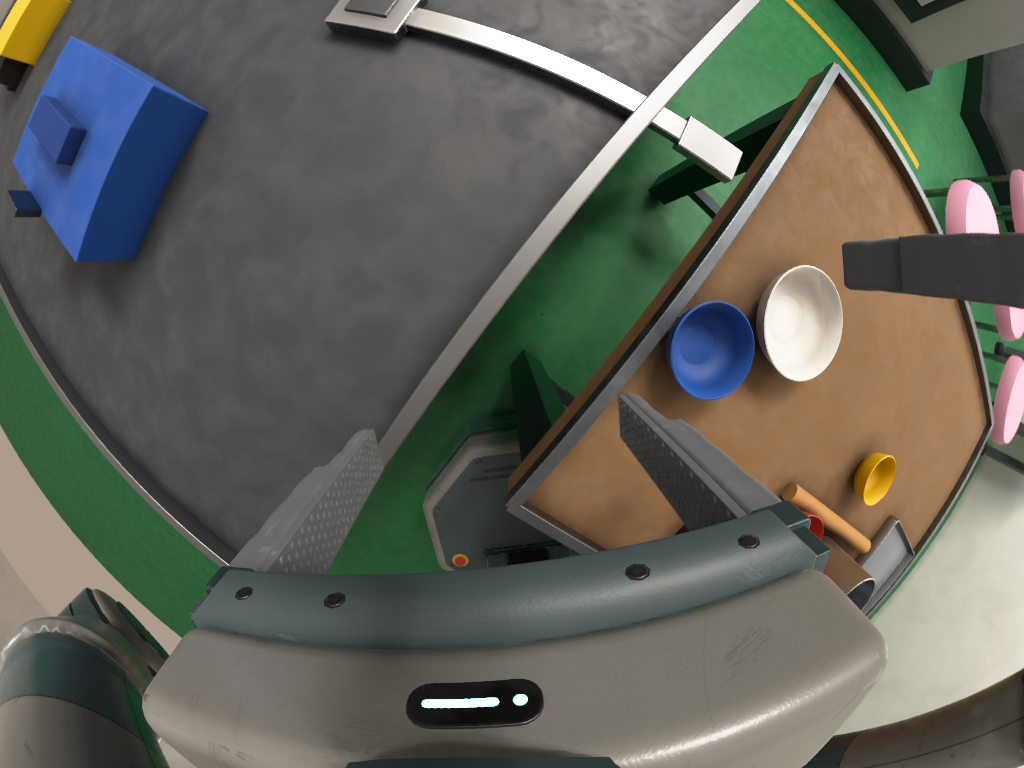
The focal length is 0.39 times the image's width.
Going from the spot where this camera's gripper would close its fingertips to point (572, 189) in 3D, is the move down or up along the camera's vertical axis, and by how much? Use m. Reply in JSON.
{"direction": "up", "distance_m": 0.175}

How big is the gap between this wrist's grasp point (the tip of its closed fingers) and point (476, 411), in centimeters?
106.7

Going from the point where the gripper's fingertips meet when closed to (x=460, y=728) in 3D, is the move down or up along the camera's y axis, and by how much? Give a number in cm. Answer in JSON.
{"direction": "down", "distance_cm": 1.8}

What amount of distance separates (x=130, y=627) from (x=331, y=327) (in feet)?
0.942

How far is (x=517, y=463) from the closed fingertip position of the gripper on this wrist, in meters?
0.847

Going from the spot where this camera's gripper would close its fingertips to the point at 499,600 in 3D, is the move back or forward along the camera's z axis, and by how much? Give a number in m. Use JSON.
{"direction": "back", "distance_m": 0.142}

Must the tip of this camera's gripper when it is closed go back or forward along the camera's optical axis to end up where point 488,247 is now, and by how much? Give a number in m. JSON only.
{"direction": "forward", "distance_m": 0.103}

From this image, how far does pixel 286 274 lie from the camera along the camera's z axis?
307 mm

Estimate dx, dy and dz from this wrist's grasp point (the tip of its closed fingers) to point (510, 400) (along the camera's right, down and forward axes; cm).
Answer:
(0.3, 2.6, 105.4)

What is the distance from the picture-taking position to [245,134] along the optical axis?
0.269m

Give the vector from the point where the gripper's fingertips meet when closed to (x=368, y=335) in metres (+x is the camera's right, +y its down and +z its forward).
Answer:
(-0.114, -0.067, 0.117)

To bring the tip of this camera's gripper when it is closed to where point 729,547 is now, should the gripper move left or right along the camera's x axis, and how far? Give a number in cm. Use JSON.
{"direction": "right", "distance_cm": 5.0}

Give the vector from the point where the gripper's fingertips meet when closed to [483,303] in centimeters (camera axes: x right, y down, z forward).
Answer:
(-1.4, -8.8, 9.5)

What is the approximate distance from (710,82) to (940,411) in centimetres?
123.7

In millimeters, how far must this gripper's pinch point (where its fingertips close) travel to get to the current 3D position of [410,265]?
178

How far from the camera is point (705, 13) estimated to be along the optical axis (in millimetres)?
247

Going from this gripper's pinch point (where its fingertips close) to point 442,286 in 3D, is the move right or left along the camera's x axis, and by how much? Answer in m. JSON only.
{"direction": "left", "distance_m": 0.049}

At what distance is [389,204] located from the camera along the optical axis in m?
0.297

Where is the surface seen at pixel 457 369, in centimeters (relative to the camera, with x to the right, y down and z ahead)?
(-16.8, -4.5, 123.1)

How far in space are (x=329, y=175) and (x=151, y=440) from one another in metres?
0.376
